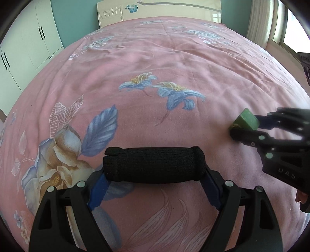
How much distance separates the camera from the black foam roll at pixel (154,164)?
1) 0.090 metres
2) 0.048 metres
1)

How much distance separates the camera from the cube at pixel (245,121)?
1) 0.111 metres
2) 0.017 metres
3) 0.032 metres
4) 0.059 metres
1)

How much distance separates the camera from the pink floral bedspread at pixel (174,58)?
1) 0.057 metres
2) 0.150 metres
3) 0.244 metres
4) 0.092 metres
3)

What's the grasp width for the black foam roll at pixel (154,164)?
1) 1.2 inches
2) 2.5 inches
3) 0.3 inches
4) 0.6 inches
1)

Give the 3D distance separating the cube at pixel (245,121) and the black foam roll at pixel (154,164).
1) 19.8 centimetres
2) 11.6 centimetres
2)

